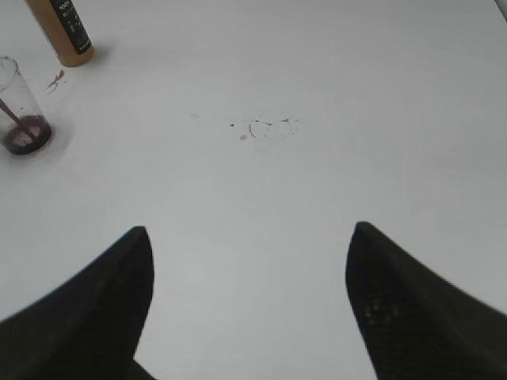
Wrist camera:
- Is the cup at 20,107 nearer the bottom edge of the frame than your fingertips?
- No.
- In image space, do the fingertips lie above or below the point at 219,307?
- Above.
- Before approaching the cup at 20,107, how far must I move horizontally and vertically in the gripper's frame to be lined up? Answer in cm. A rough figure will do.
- 24 centimeters left / 3 centimeters down.
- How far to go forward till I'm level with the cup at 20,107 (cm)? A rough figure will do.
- Approx. 31 centimeters.
